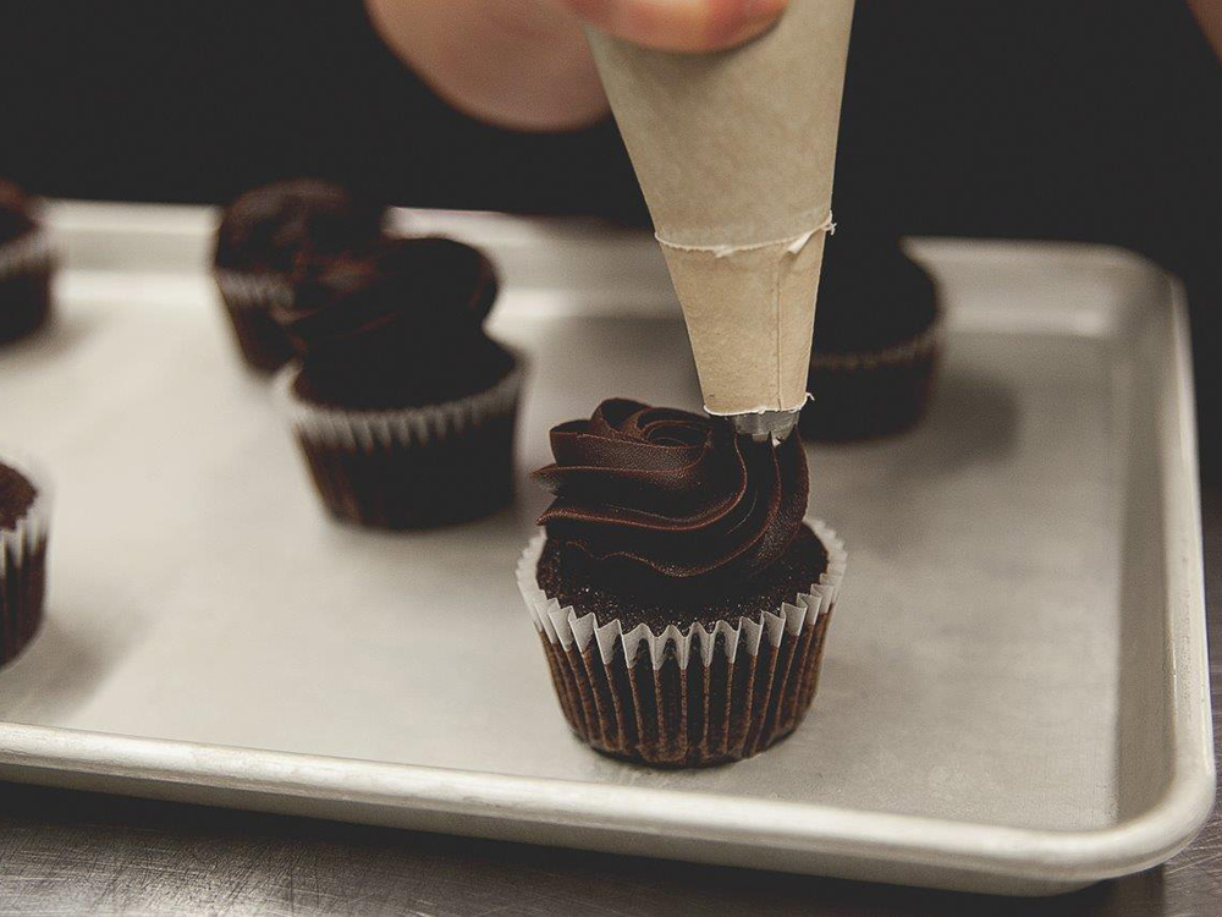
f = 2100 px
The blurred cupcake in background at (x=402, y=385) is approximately 7.6 cm in width.
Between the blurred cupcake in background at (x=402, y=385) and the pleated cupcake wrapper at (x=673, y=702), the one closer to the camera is the pleated cupcake wrapper.
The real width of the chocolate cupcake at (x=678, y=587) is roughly 6.9 cm.
